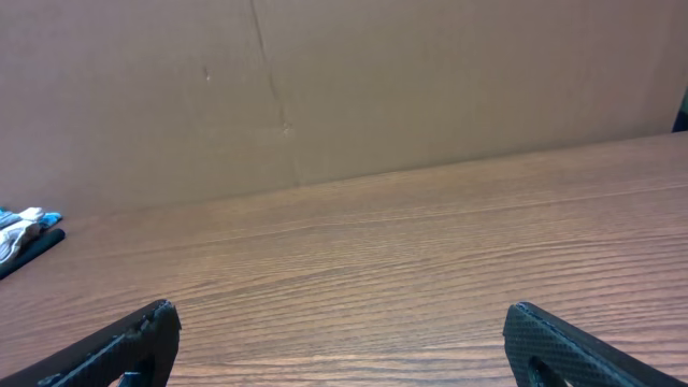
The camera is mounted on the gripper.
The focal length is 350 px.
Please report the distance between the lens and the spot at (39, 183). Give it in centimeters.

67.0 centimeters.

how far between the spot at (583, 364) and the cardboard wall seen at (344, 87)
Give it in centimeters.

53.7 centimeters.

Tell me if the spot at (174, 218) is nearer to the camera than 32 centimeters.

No.

Judging by depth only, is the cardboard wall seen at (344, 87) nearer to the viewer than the spot at (583, 364)?

No.

For the log: distance between the spot at (216, 120) and the spot at (466, 180)? Give it in centimeters.

42.5 centimeters.

i need the depth for the spot at (466, 180)
Give it in centimeters.

55.5 centimeters.

At what distance from the camera does the spot at (685, 185) appear? Give it in centimeters.

43.7 centimeters.

